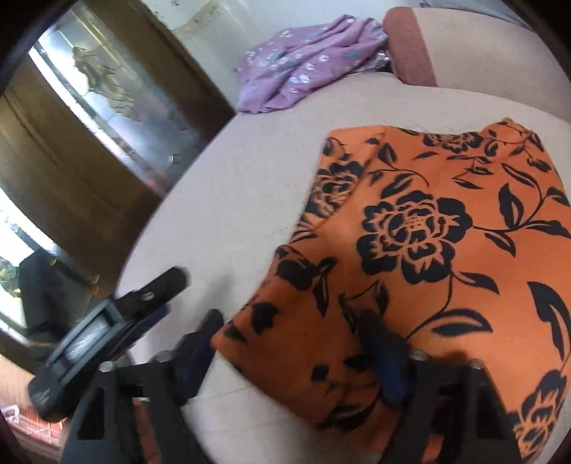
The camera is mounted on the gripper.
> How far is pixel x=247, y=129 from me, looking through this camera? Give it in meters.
0.466 meters
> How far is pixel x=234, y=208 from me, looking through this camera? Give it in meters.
0.280 meters
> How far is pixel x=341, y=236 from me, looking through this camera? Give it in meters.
0.162 meters
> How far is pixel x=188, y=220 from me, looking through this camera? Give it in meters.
0.333 meters
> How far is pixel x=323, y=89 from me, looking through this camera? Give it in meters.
0.418 meters
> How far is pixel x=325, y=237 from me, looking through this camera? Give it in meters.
0.167 meters
